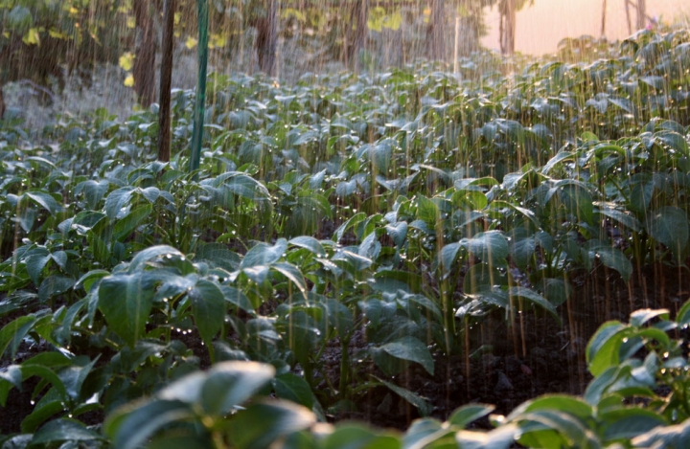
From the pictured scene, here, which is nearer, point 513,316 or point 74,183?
point 513,316

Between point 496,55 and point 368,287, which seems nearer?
point 368,287

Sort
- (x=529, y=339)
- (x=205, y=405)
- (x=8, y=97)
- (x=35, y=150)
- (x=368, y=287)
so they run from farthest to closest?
(x=8, y=97) > (x=35, y=150) > (x=529, y=339) > (x=368, y=287) > (x=205, y=405)

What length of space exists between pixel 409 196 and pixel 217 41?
14.2 feet

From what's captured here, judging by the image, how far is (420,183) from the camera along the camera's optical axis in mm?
2053

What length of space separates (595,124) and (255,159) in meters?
1.21

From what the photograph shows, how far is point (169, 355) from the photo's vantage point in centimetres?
97

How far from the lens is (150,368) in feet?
3.09

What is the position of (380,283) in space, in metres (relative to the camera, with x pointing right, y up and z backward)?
(0.06, -0.11, -1.21)

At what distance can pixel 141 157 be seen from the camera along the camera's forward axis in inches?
113

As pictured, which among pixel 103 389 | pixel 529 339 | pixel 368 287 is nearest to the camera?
pixel 103 389

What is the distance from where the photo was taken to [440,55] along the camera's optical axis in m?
8.70

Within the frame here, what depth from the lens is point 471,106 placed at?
7.11 feet

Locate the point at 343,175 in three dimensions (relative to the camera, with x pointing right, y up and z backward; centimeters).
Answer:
(0, 15, -208)

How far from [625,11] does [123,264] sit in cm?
826

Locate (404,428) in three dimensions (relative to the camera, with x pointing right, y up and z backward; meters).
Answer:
(0.10, -0.36, -1.18)

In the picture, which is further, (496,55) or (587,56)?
(496,55)

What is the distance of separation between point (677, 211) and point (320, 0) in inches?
217

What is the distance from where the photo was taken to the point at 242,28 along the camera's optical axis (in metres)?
6.27

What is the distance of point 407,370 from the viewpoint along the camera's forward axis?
1.35 metres

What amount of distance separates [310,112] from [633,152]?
2100 millimetres

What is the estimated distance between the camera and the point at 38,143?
4066 millimetres

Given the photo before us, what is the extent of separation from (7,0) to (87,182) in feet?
11.6
